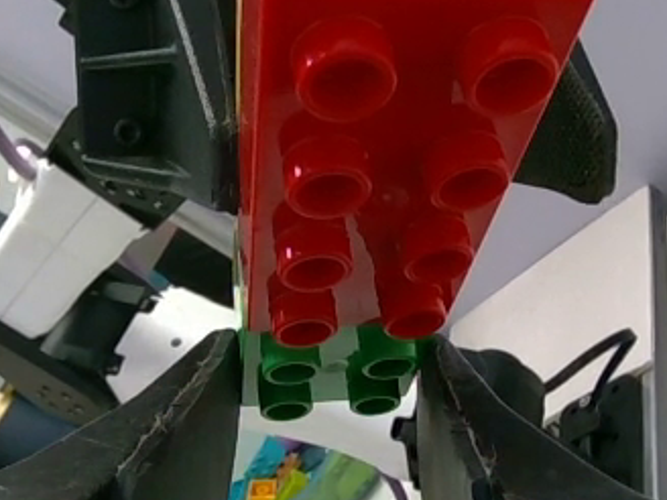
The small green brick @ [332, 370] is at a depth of thirteen centimetres.
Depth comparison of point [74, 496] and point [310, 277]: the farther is point [310, 277].
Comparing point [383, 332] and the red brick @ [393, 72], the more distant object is point [383, 332].
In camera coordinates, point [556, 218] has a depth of seventy-one centimetres.
